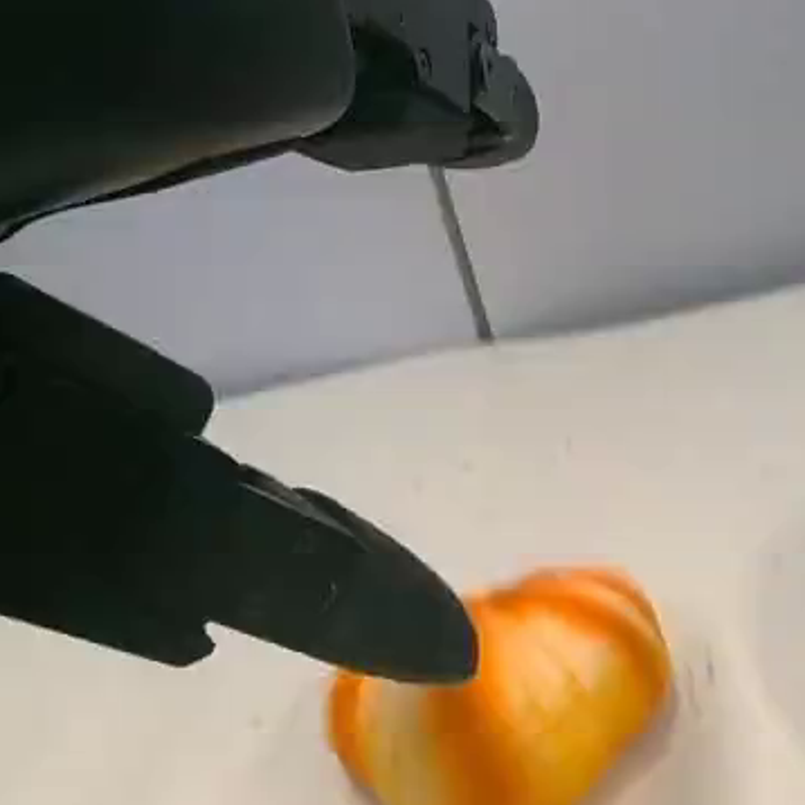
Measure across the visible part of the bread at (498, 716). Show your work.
Physical size ≈ 9.9 cm
Opposite edges: (368, 793), (660, 623)
Apparent size = √((660 - 368)² + (793 - 623)²) = 338 px
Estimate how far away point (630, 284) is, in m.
0.58
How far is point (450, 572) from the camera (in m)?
0.38
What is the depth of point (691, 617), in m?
0.31
